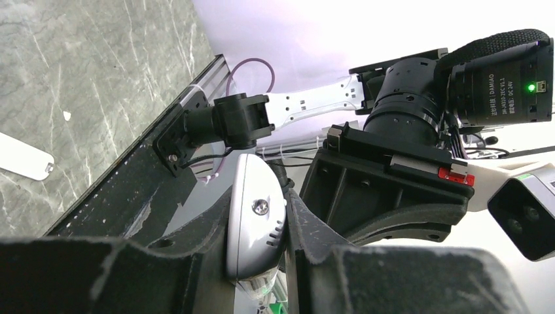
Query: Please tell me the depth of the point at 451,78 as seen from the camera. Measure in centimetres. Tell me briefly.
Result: Looking through the camera, the point at 451,78 is about 21 centimetres away.
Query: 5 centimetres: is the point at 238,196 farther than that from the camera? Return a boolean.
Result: true
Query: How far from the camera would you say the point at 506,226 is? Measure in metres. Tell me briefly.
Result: Seen from the camera, the point at 506,226 lies at a depth of 0.18 metres.
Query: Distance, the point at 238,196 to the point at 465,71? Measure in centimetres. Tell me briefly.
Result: Going straight from the point at 238,196 to the point at 465,71 covers 20 centimetres.
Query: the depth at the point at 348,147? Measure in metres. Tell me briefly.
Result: The point at 348,147 is at a depth of 0.20 metres.
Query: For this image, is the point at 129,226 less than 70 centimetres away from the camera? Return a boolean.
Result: true
